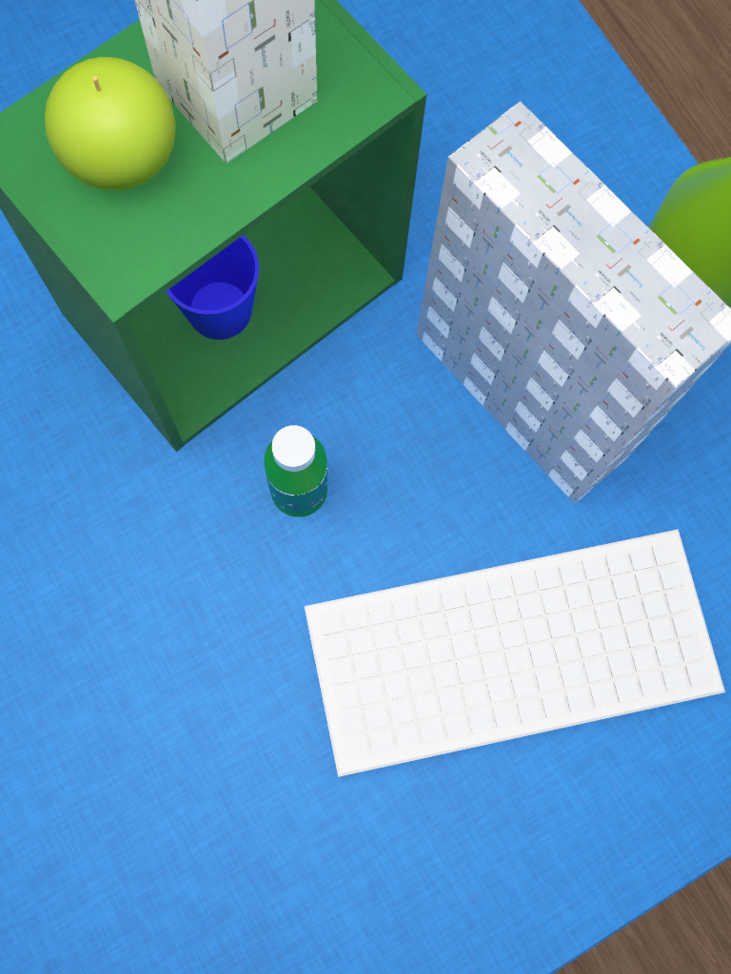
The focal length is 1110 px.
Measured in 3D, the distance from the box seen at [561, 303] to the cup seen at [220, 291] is 347 millimetres.
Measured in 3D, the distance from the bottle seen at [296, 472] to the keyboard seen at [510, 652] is 217 millimetres.
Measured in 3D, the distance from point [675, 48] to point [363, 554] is 1557 millimetres.
